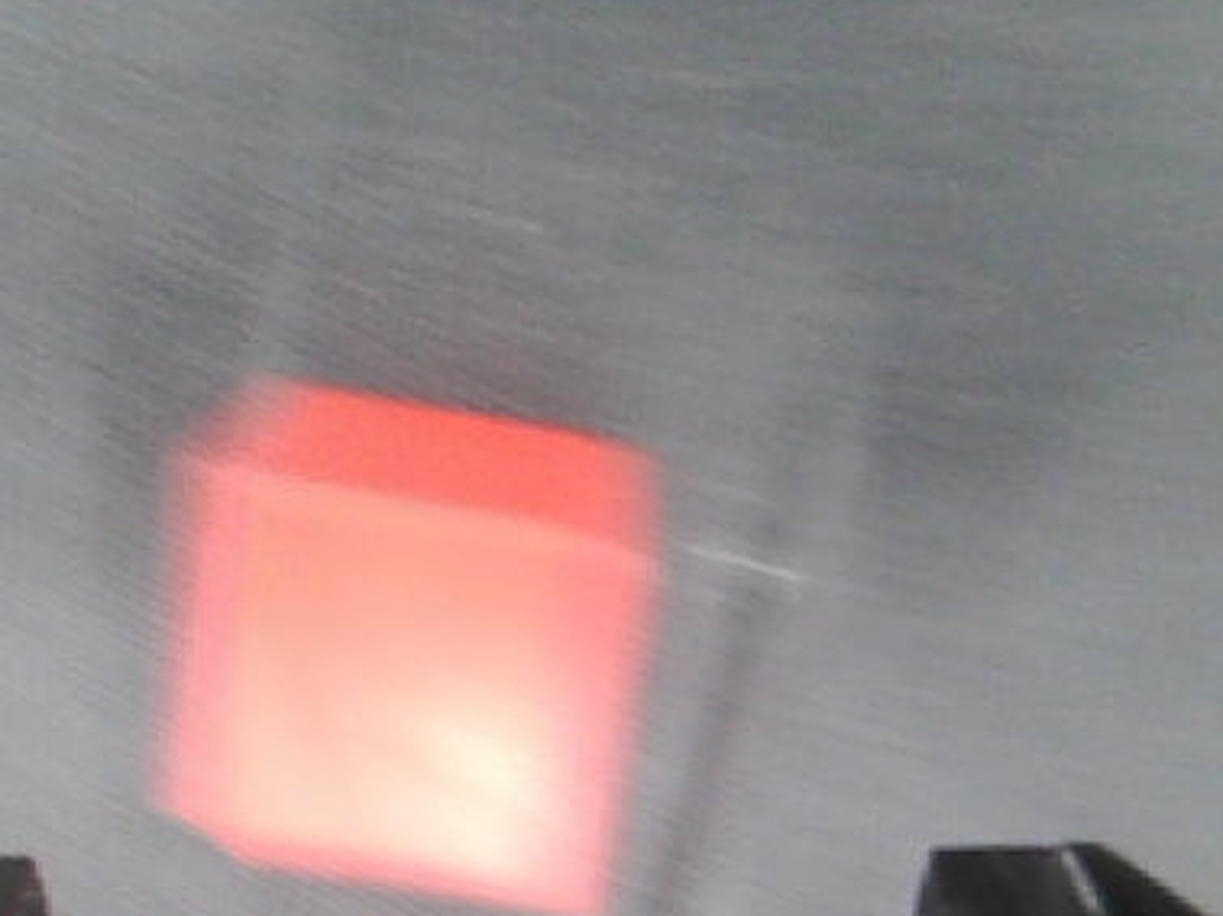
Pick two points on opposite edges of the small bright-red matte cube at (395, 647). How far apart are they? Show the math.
Actual size ~ 4.5 cm
Opposite edges: (360, 879), (432, 408)
Size in the image = sqrt((432 - 360)**2 + (879 - 408)**2) = 476 px
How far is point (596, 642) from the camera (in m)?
0.127
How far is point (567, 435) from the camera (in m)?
0.158
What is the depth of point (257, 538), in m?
0.127
